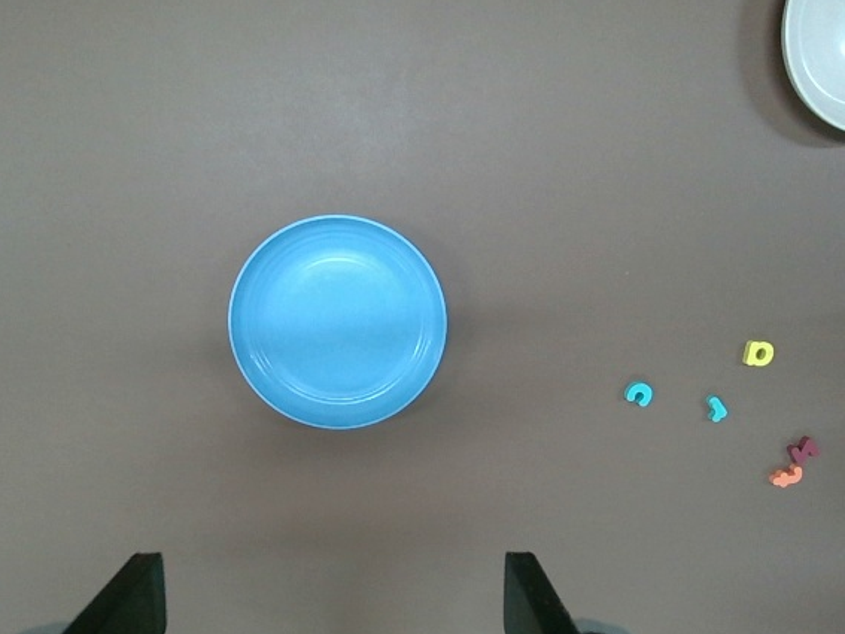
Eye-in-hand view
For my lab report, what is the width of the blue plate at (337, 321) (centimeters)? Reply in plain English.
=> The blue plate at (337, 321): about 19.8 centimetres.
